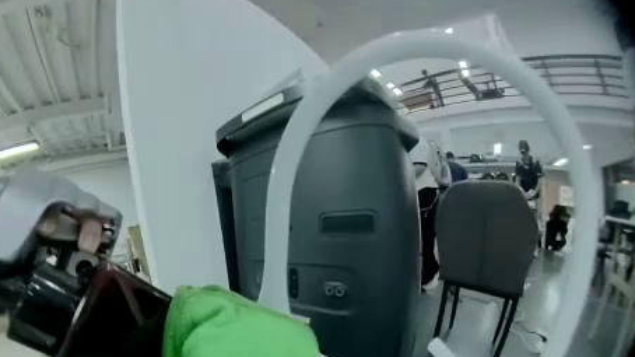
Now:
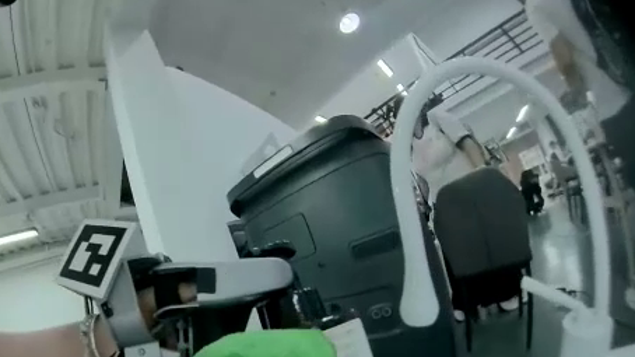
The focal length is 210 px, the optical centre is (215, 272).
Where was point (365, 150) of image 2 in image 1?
[372, 117]
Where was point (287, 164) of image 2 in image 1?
[281, 112]
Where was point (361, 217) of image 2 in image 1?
[342, 190]
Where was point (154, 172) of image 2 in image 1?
[141, 101]
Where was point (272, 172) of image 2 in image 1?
[263, 118]
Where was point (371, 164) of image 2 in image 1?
[373, 134]
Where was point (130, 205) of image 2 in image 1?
hidden
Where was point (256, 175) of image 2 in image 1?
[244, 118]
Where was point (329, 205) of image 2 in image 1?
[313, 167]
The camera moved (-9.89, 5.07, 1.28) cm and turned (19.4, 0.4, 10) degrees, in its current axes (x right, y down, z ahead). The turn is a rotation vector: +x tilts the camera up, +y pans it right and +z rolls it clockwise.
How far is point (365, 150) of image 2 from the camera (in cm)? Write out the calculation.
Match in image 1: (372, 117)
Lens distortion: too large to triangulate
Depth ≈ 41.4 cm
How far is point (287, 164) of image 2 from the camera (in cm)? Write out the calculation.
Match in image 1: (281, 112)
Lens distortion: too large to triangulate
Depth ≈ 51.0 cm
